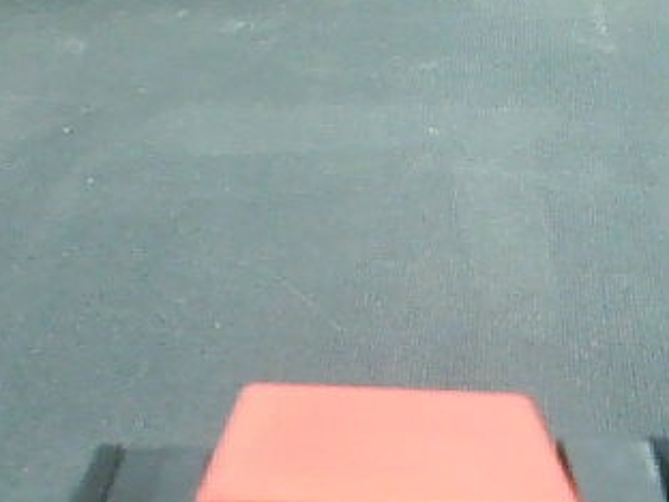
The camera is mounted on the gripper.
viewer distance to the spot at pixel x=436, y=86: 71.3 centimeters
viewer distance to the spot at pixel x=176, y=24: 81.5 centimeters
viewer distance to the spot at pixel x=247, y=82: 72.8 centimeters
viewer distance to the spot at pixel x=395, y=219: 58.2 centimeters
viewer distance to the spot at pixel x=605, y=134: 65.0 centimeters
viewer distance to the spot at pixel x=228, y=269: 55.1 centimeters
